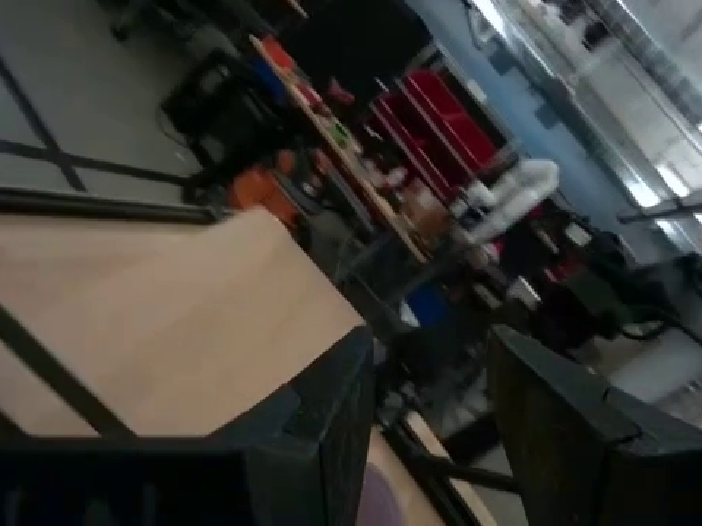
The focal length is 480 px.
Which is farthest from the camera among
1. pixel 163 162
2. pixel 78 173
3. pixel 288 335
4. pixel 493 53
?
pixel 493 53

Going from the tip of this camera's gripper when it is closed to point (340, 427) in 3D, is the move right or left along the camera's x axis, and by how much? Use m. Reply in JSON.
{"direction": "left", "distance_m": 0.021}

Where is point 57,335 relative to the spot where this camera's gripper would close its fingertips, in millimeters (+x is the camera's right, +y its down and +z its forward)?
(-171, 17, 149)

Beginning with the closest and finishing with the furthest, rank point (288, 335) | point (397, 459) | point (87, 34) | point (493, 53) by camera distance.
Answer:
point (288, 335) → point (397, 459) → point (87, 34) → point (493, 53)

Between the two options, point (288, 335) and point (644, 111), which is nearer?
point (288, 335)

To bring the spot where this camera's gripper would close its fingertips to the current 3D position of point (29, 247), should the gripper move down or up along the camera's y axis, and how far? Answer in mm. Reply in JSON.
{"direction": "up", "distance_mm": 35}

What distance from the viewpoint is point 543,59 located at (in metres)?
4.029

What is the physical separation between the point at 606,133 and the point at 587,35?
2.717ft

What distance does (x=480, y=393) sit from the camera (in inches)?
120.43

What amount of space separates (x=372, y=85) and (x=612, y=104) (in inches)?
79.81

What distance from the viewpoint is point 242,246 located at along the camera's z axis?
1.574 feet

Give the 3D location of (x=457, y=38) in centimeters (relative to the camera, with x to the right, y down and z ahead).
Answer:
(103.5, -218.0, 452.5)

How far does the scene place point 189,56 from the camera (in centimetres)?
414.3

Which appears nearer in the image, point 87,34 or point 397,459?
point 397,459

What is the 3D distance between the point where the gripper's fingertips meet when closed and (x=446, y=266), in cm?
294.1

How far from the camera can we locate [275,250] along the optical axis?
20.98 inches

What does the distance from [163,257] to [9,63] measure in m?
2.489

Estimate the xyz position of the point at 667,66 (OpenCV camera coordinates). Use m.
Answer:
(2.252, -1.402, 3.168)

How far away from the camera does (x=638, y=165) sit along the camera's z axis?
3900mm

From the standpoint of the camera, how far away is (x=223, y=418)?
310mm

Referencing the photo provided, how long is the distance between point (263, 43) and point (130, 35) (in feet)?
3.588

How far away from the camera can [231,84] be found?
3.046 m

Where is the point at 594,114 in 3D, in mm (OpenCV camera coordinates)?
(2097, -1279, 3901)

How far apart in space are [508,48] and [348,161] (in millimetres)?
2360

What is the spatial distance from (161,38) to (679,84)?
4019 mm

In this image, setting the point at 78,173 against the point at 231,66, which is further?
the point at 231,66

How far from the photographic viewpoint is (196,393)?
306mm
